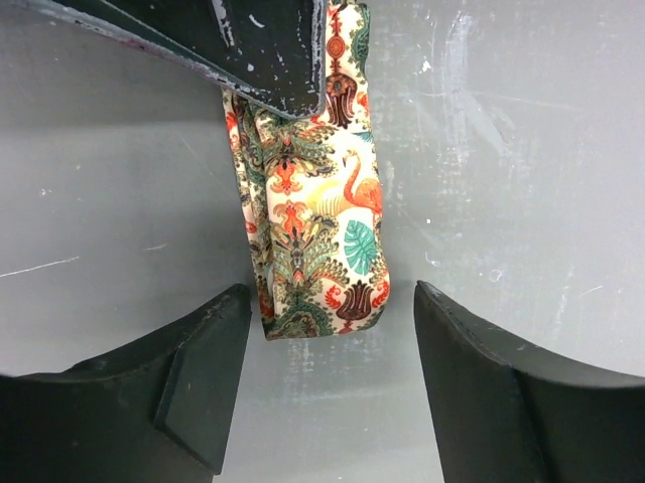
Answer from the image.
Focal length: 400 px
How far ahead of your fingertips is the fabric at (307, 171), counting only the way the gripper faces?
About 1.1 centimeters along the axis.

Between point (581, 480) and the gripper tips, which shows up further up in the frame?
In the frame, the gripper tips appear further up.

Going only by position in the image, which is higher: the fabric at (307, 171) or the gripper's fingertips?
The fabric at (307, 171) is higher in the image.

